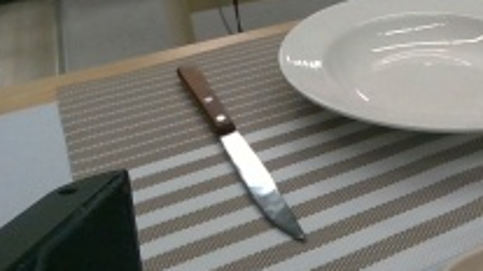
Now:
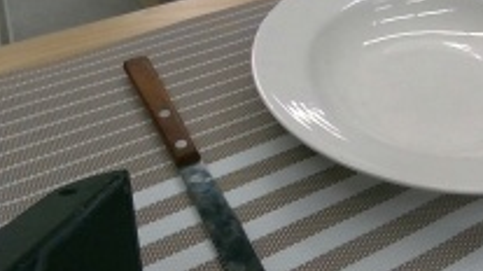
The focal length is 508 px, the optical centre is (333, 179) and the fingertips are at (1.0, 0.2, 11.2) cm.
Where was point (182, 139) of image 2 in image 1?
[222, 115]
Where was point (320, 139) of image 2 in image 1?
[333, 101]
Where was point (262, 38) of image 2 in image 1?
[288, 44]
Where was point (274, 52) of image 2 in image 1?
[298, 51]
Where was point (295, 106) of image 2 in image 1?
[313, 85]
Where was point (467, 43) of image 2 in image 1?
[456, 47]
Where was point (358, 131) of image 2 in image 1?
[364, 103]
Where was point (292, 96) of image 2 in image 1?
[312, 80]
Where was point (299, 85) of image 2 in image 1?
[318, 73]
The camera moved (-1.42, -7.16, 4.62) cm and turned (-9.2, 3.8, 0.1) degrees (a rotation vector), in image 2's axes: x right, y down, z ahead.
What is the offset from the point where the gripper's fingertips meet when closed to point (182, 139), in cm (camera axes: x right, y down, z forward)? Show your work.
Same point in image 1: (222, 115)
Lens distortion: small
Corrected for the turn = (222, 115) rotated by (9.2, -3.8, -0.1) degrees = (181, 28)
Disparity in y = 28 − 139 = -111 px
Pixels from centre = 28 − 179 = -151 px
Depth = (focal length × move down − pixels from centre × move ahead) / disparity = (508 × (-7.16) − (-151) × 4.62) / (-111) = (-3637.28 − (-697.62)) / (-111) = -2939.66 / (-111) = 26.5 cm
Right of the camera = (x − centre x) × depth / focal length = (182 − 333) × 26.5 / 508 = -7.9 cm
Down from the camera = (y − centre y) × depth / focal length = (139 − 179) × 26.5 / 508 = -2.1 cm
Offset = (right, down, depth) − fingertips = (-7.9, -2.1, 26.5) − (1.0, 0.2, 11.2) = (-8.9, -2.3, 15.3) cm
Is that point where the fingertips would close? no
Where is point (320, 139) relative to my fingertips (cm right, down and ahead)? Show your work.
Same point in image 1: (333, 101)
Lens distortion: small
Corrected for the turn = (333, 101) rotated by (9.2, -3.8, -0.1) degrees = (298, 14)
Disparity in y = 14 − 139 = -125 px
Pixels from centre = 14 − 179 = -165 px
Depth = (focal length × move down − pixels from centre × move ahead) / disparity = (508 × (-7.16) − (-165) × 4.62) / (-125) = (-3637.28 − (-762.3)) / (-125) = -2874.98 / (-125) = 23.0 cm
Right of the camera = (x − centre x) × depth / focal length = (320 − 333) × 23.0 / 508 = -0.6 cm
Down from the camera = (y − centre y) × depth / focal length = (139 − 179) × 23.0 / 508 = -1.8 cm
Offset = (right, down, depth) − fingertips = (-0.6, -1.8, 23.0) − (1.0, 0.2, 11.2) = (-1.6, -2.0, 11.8) cm
Is that point where the fingertips would close? no
